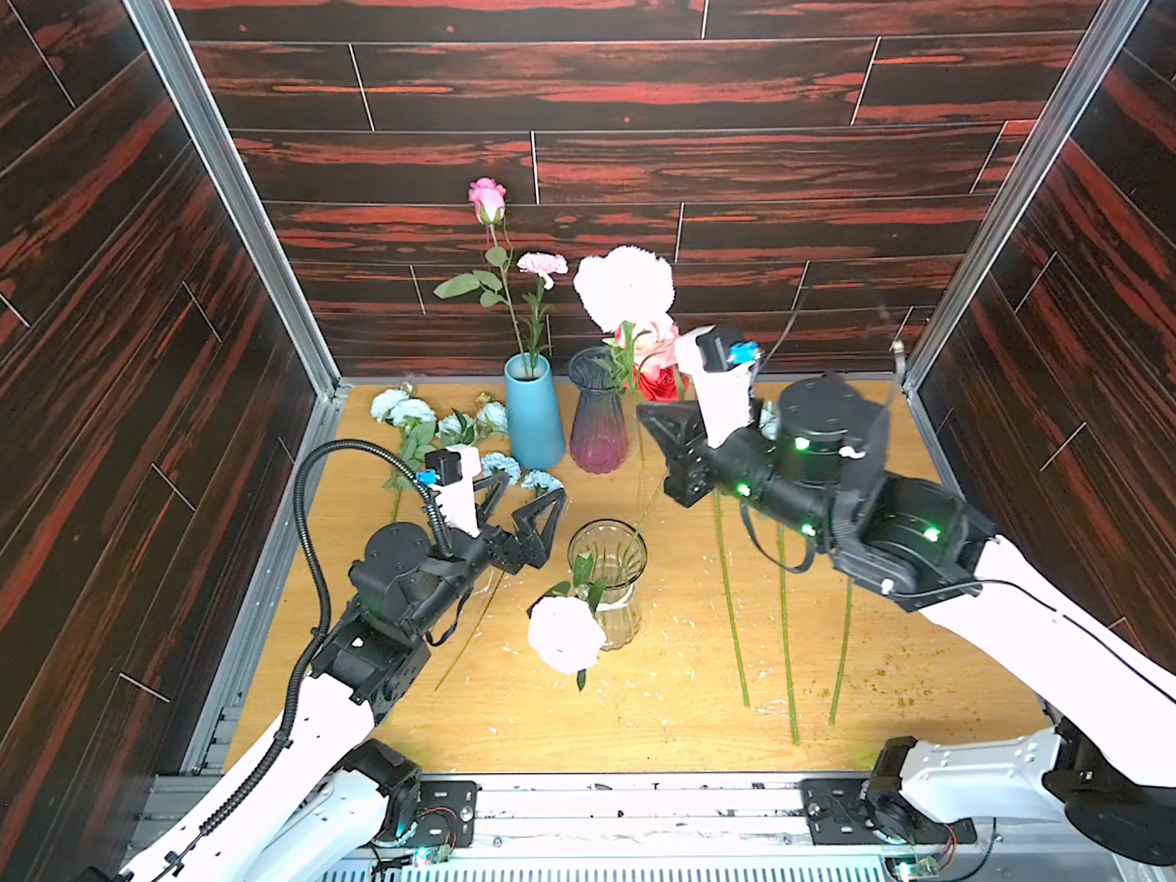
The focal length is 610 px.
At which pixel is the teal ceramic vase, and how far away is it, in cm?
(535, 431), 100.4 cm
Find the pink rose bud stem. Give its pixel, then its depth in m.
(488, 195), 0.861 m
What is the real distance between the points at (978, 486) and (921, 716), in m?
0.436
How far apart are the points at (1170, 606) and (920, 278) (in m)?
0.613
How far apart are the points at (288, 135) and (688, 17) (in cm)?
57.6
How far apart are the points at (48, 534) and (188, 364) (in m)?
0.296
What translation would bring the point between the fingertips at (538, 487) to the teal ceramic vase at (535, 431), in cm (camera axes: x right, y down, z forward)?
-2.9, -6.9, 29.4
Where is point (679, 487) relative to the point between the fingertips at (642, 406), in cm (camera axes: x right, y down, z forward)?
2.5, 7.1, -7.3
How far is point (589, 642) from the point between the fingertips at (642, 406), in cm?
22.0
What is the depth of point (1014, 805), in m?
0.526
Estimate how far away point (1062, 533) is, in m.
0.860
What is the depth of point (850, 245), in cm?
101.5
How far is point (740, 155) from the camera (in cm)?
88.7
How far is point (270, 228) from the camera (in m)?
0.998
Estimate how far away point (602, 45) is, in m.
0.783
